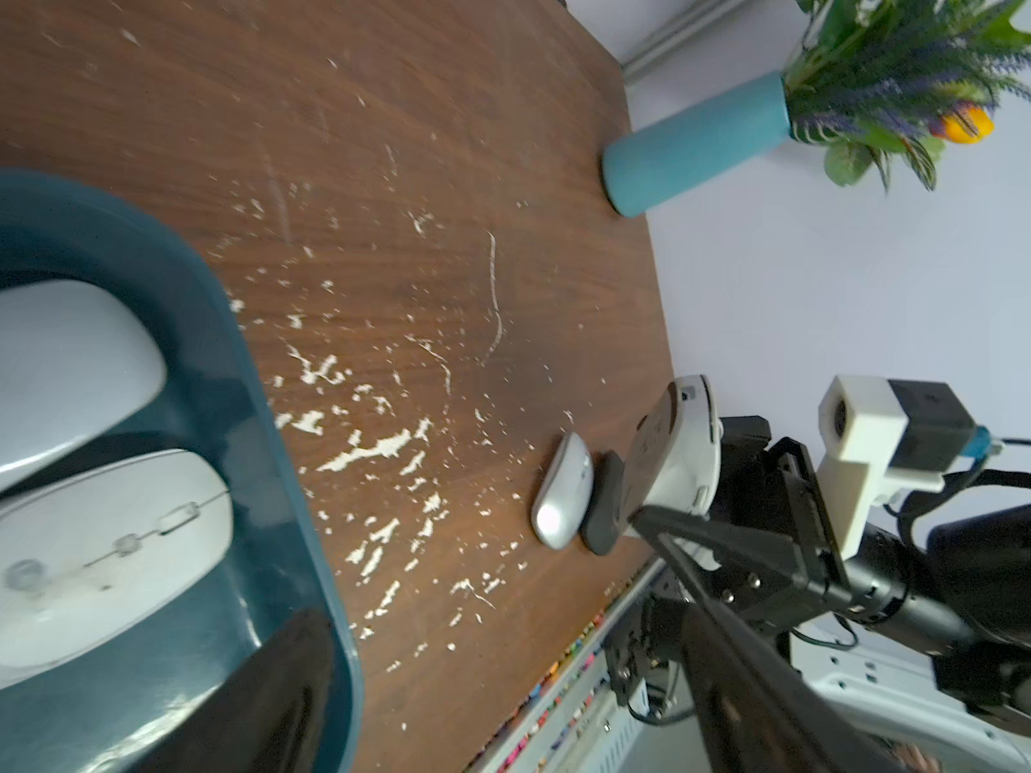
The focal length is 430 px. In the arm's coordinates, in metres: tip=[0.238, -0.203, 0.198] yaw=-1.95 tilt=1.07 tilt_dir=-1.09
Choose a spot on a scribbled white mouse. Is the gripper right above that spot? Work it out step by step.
Scribbled white mouse: pixel (58, 569)
Where the gripper would land: (216, 562)
Error right in the picture ≈ -0.057 m
Error up in the picture ≈ 0.004 m
Picture right, in the arm's axes = (cos(yaw), sin(yaw)) = (cos(-1.95), sin(-1.95)) = (-0.370, -0.929)
Picture up, in the arm's axes = (-sin(yaw), cos(yaw)) = (0.929, -0.370)
Move = error right × picture right + error up × picture up = -0.057 × (-0.370, -0.929) + 0.004 × (0.929, -0.370) = (0.025, 0.051) m
New position = tip + move = (0.238, -0.203) + (0.025, 0.051) = (0.263, -0.152) m
Distance to move = √(0.025² + 0.051²) = 0.057 m
Lined up (within 0.02 m)? 0.057 ≥ 0.02, so no
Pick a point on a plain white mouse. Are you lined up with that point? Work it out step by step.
Plain white mouse: pixel (4, 388)
Where the gripper would land: (216, 562)
Error right in the picture ≈ -0.080 m
Error up in the picture ≈ 0.060 m
Picture right, in the arm's axes = (cos(yaw), sin(yaw)) = (cos(-1.95), sin(-1.95)) = (-0.370, -0.929)
Picture up, in the arm's axes = (-sin(yaw), cos(yaw)) = (0.929, -0.370)
Move = error right × picture right + error up × picture up = -0.080 × (-0.370, -0.929) + 0.060 × (0.929, -0.370) = (0.085, 0.052) m
New position = tip + move = (0.238, -0.203) + (0.085, 0.052) = (0.323, -0.151) m
Distance to move = √(0.085² + 0.052²) = 0.100 m
Lined up (within 0.02 m)? 0.100 ≥ 0.02, so no
